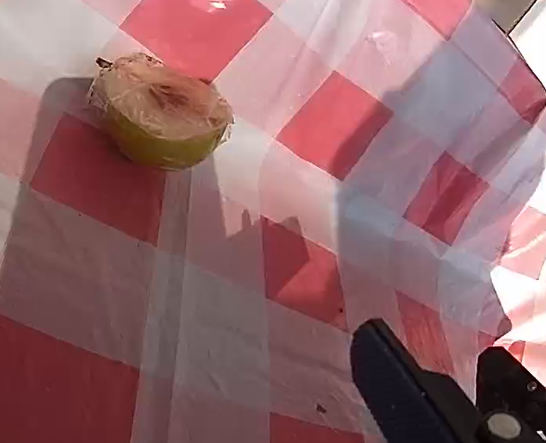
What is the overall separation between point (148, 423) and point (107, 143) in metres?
0.128

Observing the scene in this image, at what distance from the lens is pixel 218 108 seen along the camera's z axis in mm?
220

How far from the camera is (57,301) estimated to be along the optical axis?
5.65 inches

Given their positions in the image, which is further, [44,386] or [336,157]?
[336,157]

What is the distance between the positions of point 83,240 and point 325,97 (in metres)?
0.162

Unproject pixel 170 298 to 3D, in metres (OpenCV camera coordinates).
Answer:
(-0.038, 0.029, 0.179)

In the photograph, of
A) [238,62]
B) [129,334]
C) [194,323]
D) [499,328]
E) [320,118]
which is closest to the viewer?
[129,334]

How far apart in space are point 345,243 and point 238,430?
0.518ft

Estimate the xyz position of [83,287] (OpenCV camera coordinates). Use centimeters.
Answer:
(-6.4, 2.3, 15.5)

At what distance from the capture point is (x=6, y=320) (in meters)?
0.127

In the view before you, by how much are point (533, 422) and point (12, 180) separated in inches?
9.84

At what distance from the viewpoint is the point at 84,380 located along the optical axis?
134mm

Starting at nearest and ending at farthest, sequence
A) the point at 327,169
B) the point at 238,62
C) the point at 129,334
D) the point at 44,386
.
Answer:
the point at 44,386 → the point at 129,334 → the point at 238,62 → the point at 327,169

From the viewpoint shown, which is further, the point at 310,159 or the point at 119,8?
the point at 310,159

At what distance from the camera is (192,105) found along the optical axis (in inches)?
8.29

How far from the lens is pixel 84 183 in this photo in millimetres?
185

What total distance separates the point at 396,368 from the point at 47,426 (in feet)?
0.308

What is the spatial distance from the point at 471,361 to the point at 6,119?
0.339 m

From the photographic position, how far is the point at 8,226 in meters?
0.147

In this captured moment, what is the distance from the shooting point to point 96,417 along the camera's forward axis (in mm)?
129

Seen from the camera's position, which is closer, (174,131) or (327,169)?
(174,131)

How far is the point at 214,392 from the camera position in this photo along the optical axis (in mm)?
165

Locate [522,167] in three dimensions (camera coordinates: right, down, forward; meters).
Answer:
(0.194, -0.037, 0.335)
